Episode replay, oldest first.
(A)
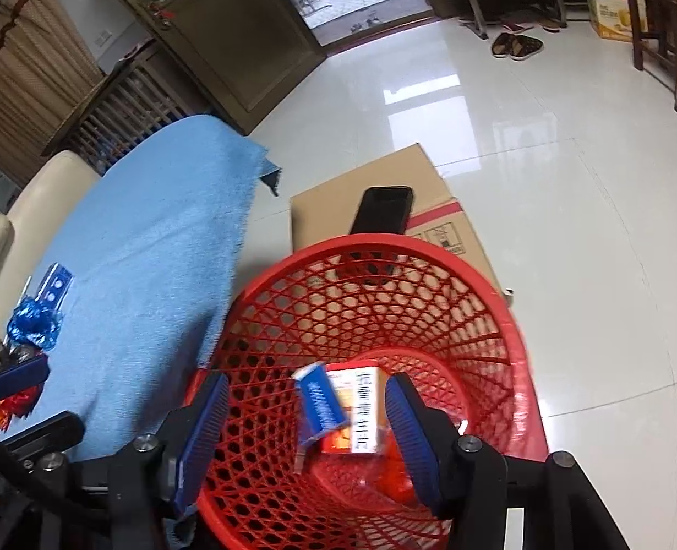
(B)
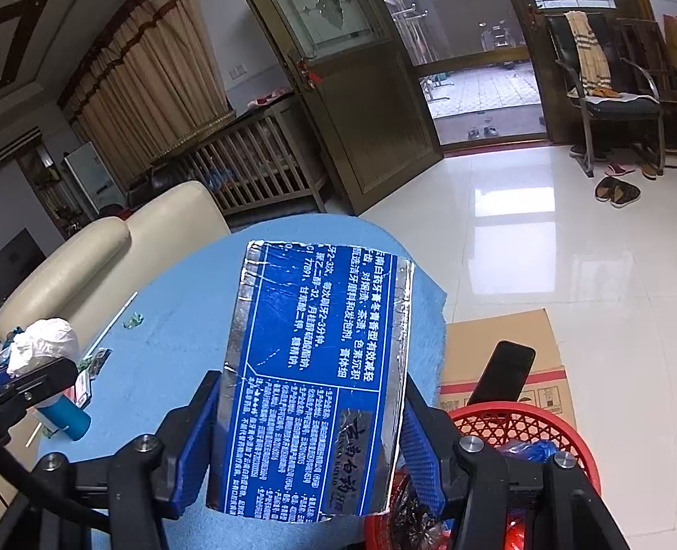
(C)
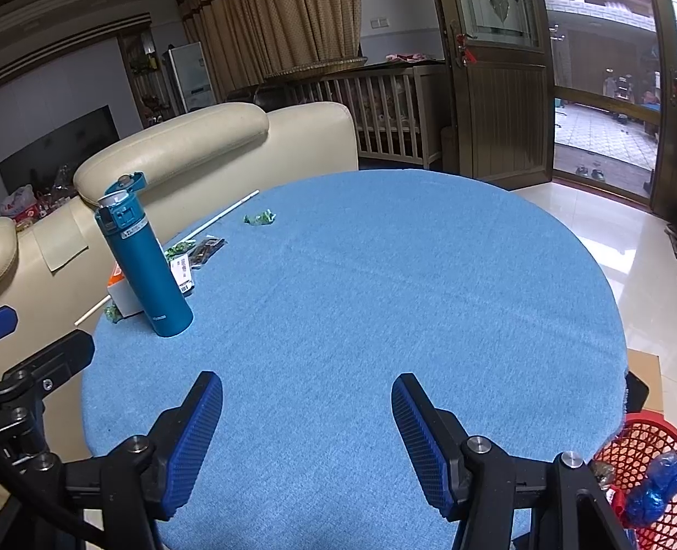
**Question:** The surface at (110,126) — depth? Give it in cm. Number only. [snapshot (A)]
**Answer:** 189.3

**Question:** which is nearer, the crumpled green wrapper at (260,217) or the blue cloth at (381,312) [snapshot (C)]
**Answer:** blue cloth

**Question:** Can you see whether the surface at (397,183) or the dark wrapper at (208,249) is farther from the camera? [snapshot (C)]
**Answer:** surface at (397,183)

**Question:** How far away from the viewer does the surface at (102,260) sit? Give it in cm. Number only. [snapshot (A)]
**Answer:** 37.5

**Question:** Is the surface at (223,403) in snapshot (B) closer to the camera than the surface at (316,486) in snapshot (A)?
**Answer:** yes

